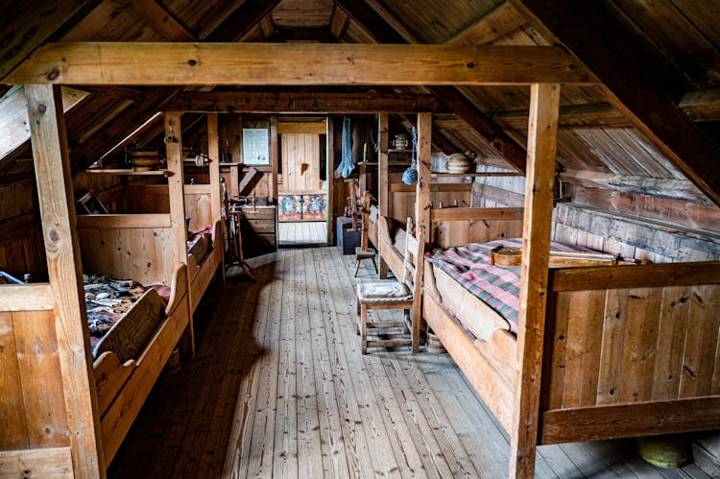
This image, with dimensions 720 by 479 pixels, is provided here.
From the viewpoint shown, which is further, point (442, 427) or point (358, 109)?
point (358, 109)

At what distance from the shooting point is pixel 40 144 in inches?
82.4

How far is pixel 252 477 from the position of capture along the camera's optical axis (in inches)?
108

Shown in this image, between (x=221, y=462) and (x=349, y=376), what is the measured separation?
1297 mm

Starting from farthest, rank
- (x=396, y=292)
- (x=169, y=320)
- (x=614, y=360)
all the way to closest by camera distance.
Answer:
(x=396, y=292) → (x=169, y=320) → (x=614, y=360)

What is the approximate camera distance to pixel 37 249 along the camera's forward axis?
4117 millimetres

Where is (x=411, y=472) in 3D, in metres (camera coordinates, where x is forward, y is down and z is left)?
(2.81, 1.32, -0.29)

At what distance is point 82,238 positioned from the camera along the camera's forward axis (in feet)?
14.1

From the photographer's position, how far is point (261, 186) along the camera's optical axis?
861 centimetres

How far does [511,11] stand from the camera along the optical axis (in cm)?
276

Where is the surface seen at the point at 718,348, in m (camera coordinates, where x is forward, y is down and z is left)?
(2.55, 0.56, -1.84)

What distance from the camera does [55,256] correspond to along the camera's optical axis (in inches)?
86.5

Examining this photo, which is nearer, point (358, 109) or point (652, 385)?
point (652, 385)

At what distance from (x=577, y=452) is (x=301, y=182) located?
25.3 ft

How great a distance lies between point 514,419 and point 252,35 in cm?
495

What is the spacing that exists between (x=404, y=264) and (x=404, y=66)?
9.30ft

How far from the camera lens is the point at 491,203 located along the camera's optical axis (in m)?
5.99

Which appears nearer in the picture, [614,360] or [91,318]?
[614,360]

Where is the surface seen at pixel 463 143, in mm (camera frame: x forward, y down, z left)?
(6246, -1204, -1294)

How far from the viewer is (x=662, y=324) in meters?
2.51

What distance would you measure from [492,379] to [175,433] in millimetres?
1997

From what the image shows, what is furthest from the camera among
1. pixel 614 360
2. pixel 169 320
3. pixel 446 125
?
pixel 446 125

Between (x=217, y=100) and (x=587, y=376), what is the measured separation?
3767 mm
